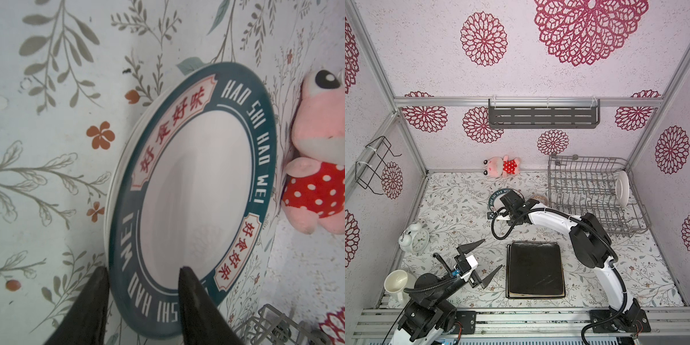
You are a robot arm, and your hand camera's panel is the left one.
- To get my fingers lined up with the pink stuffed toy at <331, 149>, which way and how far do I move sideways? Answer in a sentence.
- I need to move sideways to line up with the pink stuffed toy at <331, 149>, and the move is 9 inches right.
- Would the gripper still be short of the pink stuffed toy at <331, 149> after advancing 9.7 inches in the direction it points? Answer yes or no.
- No
